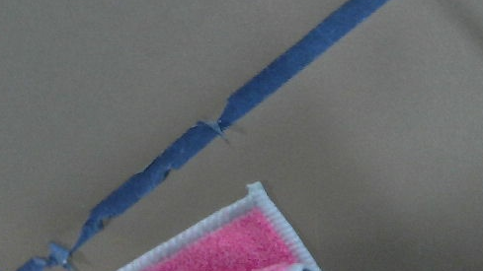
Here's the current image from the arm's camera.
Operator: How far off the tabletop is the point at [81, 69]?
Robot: approx. 0.0 cm
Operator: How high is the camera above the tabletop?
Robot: approx. 18.3 cm
